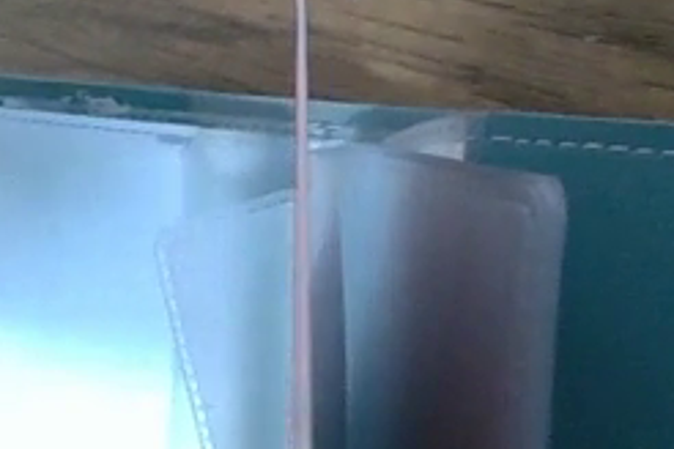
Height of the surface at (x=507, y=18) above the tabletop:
0 mm
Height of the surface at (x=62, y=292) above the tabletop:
21 mm
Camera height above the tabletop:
113 mm
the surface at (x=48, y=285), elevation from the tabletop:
21 mm
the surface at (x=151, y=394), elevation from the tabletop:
18 mm
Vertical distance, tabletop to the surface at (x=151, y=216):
17 mm
